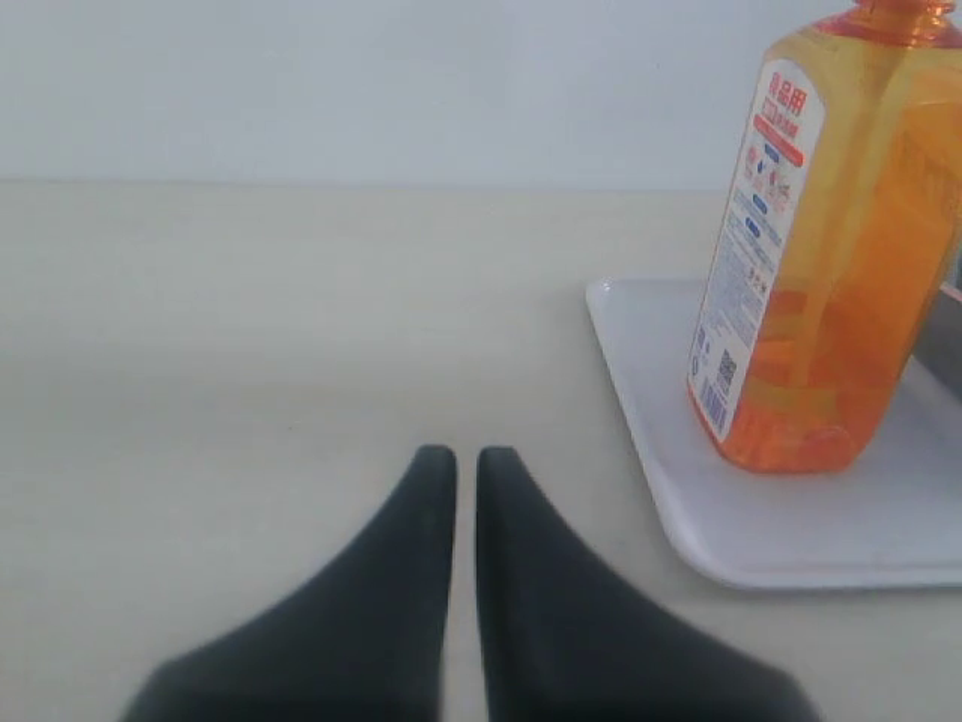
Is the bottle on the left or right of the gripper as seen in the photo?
Right.
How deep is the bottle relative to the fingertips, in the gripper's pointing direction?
8 inches.
